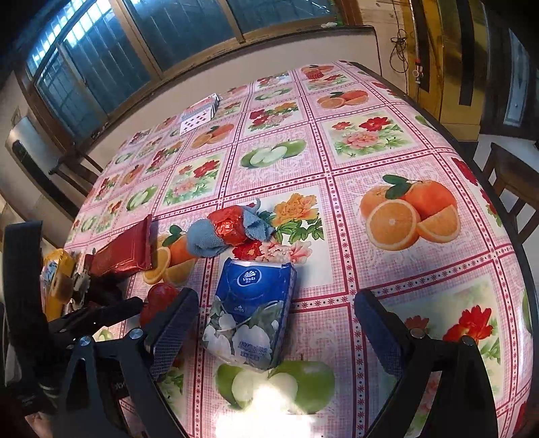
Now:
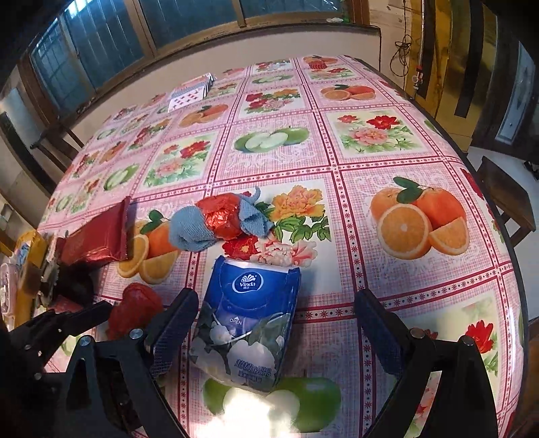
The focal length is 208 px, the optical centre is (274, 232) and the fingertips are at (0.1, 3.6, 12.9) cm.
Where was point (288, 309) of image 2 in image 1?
[281, 297]
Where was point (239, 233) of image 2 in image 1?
[244, 239]
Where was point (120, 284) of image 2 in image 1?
[146, 290]
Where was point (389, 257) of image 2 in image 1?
[377, 249]
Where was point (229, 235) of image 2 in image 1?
[236, 241]
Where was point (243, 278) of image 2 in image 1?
[246, 274]
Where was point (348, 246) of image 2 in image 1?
[339, 242]
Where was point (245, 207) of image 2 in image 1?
[247, 216]
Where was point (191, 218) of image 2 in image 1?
[204, 228]
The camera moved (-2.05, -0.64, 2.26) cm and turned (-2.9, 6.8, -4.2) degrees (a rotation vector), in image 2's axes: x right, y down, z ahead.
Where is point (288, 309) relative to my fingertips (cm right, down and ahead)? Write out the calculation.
Match in image 1: (281, 297)
Lens distortion: small
Corrected for the turn = (281, 297) rotated by (2.9, -6.8, 4.2) degrees = (252, 285)
Shift in x = 252 - 288 = -36 px
Pixels from centre = 252 - 274 = -22 px
Depth = (focal length × move right - pixels from centre × move ahead) / shift = (208 × (-2.05) - (-22) × 2.26) / (-36) = (-426.4 - (-49.72)) / (-36) = -376.68 / (-36) = 10.5 cm
Right of the camera ≈ 0.7 cm
Down from the camera ≈ 4.1 cm
From the fingertips = (right, down, depth) - fingertips = (0.7, 4.1, 10.5) - (0.1, 3.6, 12.9) = (0.6, 0.5, -2.4) cm
Would the fingertips close on that exact spot? maybe
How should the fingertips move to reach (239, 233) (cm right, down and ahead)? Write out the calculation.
Match in image 1: (244, 239)
Lens distortion: small
Corrected for the turn = (244, 239) rotated by (2.9, -6.8, 4.2) degrees = (218, 225)
Shift in x = 218 - 239 = -21 px
Pixels from centre = 218 - 274 = -56 px
Depth = (focal length × move right - pixels from centre × move ahead) / shift = (208 × (-2.05) - (-56) × 2.26) / (-21) = (-426.4 - (-126.56)) / (-21) = -299.84 / (-21) = 14.3 cm
Right of the camera = (x - centre x) × depth / focal length = (239 - 274) × 14.3 / 208 = -2.4 cm
Down from the camera = (y - centre y) × depth / focal length = (233 - 232) × 14.3 / 208 = 0.1 cm
From the fingertips = (right, down, depth) - fingertips = (-2.4, 0.1, 14.3) - (0.1, 3.6, 12.9) = (-2.5, -3.5, 1.4) cm
Would the fingertips close on that exact spot? no
